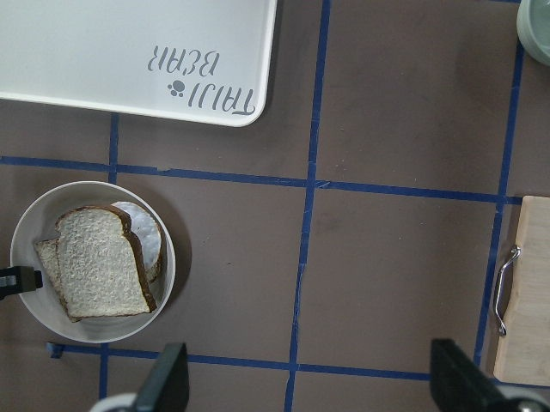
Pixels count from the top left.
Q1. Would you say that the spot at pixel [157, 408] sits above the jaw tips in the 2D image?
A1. no

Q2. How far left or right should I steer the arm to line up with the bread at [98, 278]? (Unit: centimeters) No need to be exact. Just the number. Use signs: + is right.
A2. -22

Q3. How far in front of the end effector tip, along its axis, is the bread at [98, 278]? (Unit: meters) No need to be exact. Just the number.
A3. 0.29

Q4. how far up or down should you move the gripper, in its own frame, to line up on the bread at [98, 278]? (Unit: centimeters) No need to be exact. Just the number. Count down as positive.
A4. 6

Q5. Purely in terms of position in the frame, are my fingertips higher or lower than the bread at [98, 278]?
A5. lower

